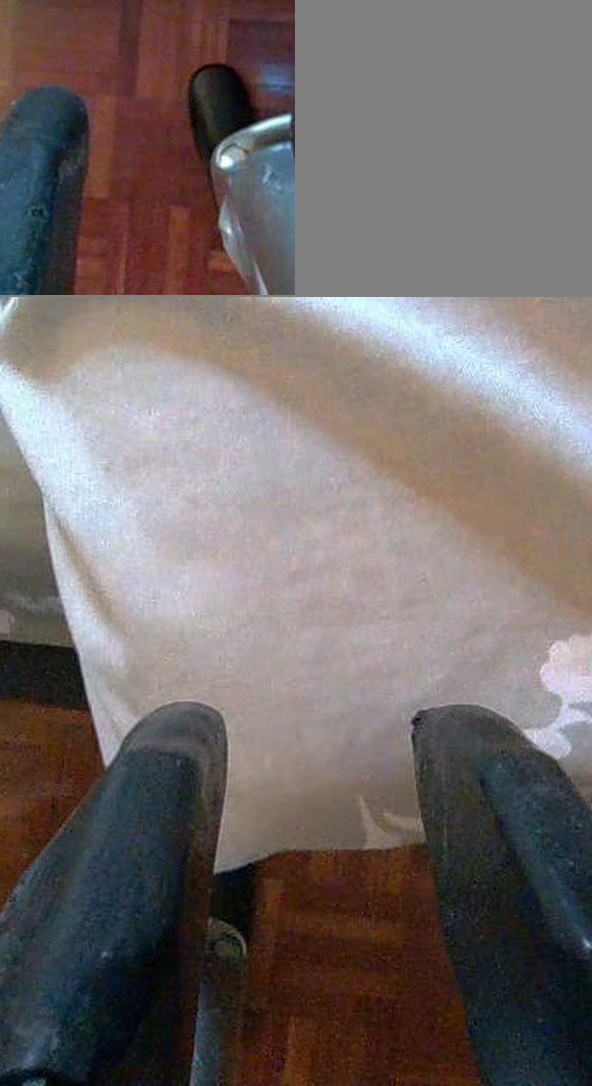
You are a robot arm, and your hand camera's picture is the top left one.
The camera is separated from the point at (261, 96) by 66.8 cm.
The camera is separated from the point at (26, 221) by 6.4 cm.
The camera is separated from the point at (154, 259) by 72.4 cm.
